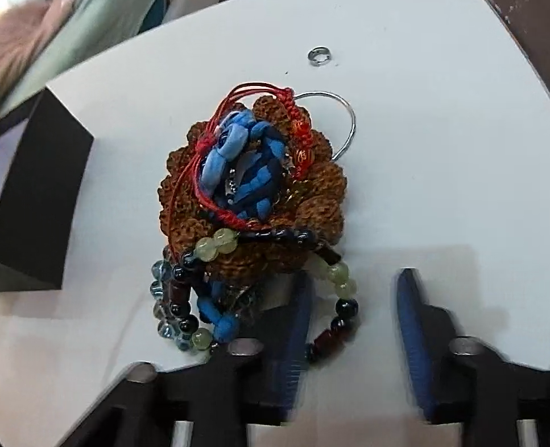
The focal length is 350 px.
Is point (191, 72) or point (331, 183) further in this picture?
point (191, 72)

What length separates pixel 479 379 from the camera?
0.062 m

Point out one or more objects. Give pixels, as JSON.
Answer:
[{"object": "thin silver hoop", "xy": [346, 124]}, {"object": "black box", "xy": [28, 199]}, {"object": "small silver ring", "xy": [319, 56]}]

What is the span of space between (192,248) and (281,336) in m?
0.050

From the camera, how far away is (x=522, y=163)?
118mm

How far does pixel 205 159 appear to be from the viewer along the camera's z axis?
0.412 feet

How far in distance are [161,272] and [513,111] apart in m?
0.177

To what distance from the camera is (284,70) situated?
19.1cm

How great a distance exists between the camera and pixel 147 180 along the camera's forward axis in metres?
0.192

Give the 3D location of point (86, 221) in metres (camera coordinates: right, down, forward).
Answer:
(-0.120, 0.002, 0.199)

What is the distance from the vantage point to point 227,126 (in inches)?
4.92

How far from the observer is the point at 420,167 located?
0.446ft

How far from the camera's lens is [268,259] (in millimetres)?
120

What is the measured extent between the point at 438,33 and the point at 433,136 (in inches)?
3.04

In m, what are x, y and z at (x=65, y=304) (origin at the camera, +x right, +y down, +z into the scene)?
(-0.128, 0.050, 0.179)

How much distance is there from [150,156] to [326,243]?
13.1 centimetres

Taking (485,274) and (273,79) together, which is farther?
(273,79)
